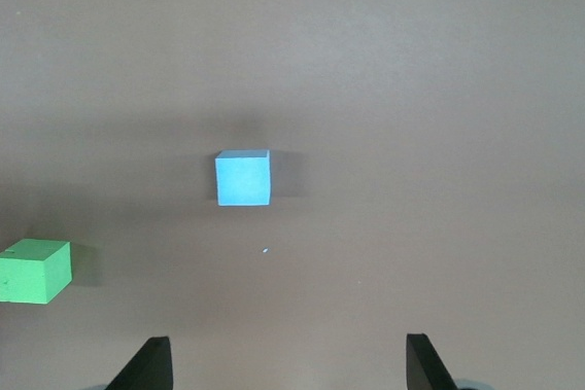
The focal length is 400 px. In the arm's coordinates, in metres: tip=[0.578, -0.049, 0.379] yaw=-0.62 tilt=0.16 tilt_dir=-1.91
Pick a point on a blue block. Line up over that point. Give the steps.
Blue block: pixel (243, 170)
Where the gripper would land: (291, 167)
Offset right in the image ≈ -0.057 m
Offset up in the image ≈ 0.009 m
Image right, in the arm's axes = (cos(yaw), sin(yaw)) = (cos(-0.62), sin(-0.62)) = (0.814, -0.581)
Image up, in the arm's axes = (-sin(yaw), cos(yaw)) = (0.581, 0.814)
Move = offset right × image right + offset up × image up = -0.057 × (0.814, -0.581) + 0.009 × (0.581, 0.814) = (-0.041, 0.040) m
Goal = tip + move = (0.578, -0.049) + (-0.041, 0.040) = (0.537, -0.009) m
Length of the move = √((-0.041)² + 0.040²) = 0.057 m
Lined up before the move (within 0.02 m)? 0.057 ≥ 0.02, so no
